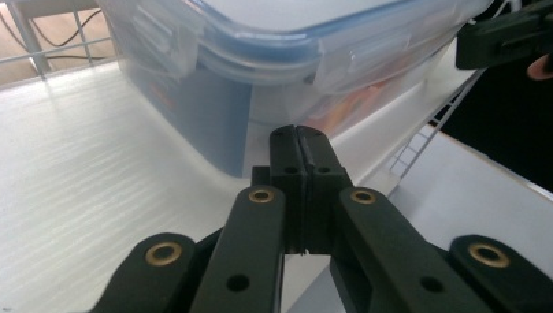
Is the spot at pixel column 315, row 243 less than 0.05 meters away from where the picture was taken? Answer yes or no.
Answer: No.
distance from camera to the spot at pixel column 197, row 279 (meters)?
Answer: Estimated at 0.061 meters.
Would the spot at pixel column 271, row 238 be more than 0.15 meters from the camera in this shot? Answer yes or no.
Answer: No.
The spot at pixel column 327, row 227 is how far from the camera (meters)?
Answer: Looks like 0.086 meters.
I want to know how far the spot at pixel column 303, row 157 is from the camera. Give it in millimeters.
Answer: 98 millimeters, roughly.
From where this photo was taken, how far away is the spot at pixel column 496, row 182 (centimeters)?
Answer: About 45.9 centimeters from the camera.
